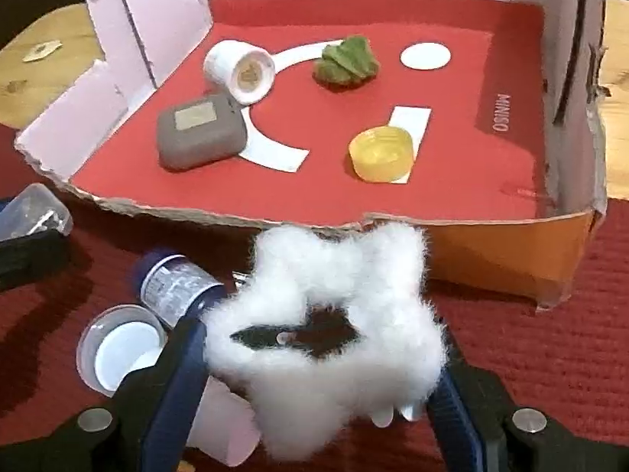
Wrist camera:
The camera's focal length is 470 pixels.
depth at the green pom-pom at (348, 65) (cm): 26.4
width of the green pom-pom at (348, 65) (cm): 3.9
